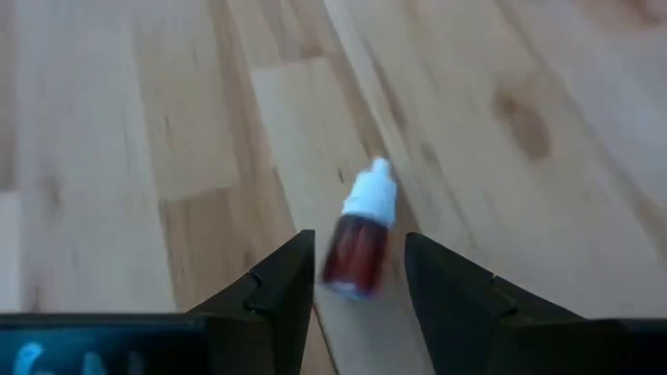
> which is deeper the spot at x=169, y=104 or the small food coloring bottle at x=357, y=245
spot at x=169, y=104
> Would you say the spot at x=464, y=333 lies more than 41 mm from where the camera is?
Yes.
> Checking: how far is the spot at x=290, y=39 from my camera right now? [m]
0.154
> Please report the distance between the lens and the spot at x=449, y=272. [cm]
7.7
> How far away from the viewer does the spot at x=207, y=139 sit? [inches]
5.2
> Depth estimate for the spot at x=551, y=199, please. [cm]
13.7
